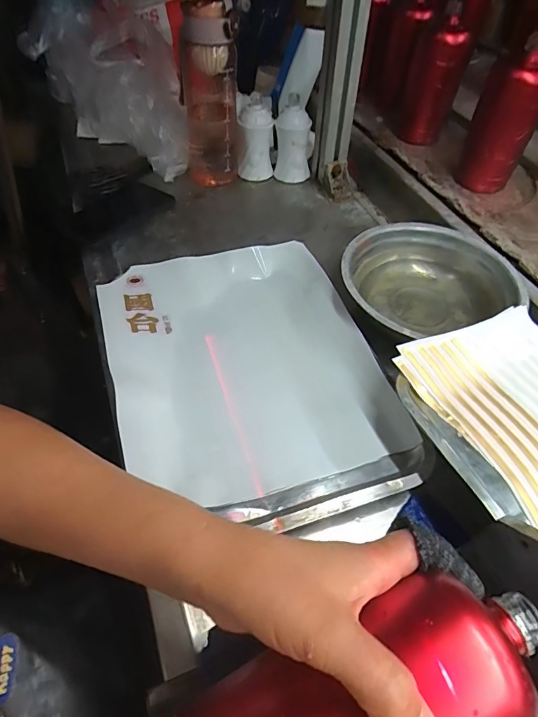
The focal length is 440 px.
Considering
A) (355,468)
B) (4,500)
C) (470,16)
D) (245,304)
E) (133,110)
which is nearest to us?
(4,500)

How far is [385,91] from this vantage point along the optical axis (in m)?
0.812

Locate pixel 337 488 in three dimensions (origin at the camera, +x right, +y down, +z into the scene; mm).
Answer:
(60, 114, 382)

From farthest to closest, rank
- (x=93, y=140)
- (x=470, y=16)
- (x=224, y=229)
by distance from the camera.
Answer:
(x=470, y=16) > (x=93, y=140) > (x=224, y=229)

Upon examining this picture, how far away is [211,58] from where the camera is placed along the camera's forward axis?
0.583 m

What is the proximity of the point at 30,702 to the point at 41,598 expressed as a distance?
4.18 inches

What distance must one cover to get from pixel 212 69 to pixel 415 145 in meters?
0.371

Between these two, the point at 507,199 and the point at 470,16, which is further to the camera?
the point at 470,16

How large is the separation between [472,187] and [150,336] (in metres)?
0.542

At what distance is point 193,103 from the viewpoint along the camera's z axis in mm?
640

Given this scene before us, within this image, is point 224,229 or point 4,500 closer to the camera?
point 4,500

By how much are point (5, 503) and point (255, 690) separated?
0.166 m

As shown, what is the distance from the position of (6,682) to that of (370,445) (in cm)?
31.2

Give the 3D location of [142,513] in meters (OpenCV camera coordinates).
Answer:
(-0.066, 0.080, 0.226)

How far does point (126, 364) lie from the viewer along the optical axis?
1.439 ft

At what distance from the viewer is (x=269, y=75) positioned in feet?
3.062

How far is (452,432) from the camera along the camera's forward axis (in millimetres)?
378

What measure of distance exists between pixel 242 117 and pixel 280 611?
2.240 ft

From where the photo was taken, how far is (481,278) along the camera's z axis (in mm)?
516

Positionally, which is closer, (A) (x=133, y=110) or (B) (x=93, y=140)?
(A) (x=133, y=110)

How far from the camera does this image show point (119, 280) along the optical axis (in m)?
0.516

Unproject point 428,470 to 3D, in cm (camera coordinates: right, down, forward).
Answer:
(13.7, 9.6, 37.4)

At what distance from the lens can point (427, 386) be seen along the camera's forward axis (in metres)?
0.391
